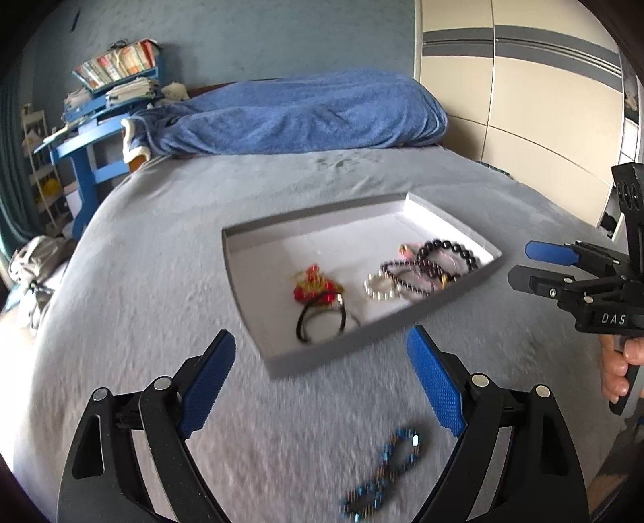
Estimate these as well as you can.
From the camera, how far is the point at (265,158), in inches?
29.0 inches.

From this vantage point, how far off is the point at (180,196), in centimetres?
46.8 centimetres.

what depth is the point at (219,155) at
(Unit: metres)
0.800 metres.

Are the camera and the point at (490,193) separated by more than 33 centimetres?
Yes.

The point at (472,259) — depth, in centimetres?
27.6 centimetres.

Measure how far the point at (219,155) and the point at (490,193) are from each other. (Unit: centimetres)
89.6 centimetres.

